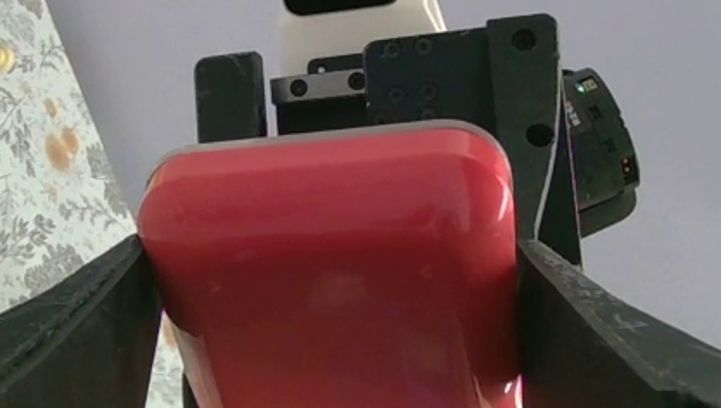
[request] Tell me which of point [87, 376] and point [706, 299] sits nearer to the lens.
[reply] point [87, 376]
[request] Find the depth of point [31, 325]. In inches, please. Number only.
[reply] 3.7
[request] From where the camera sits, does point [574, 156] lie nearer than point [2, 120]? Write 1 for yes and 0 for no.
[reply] 1
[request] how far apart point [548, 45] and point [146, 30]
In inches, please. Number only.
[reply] 28.5
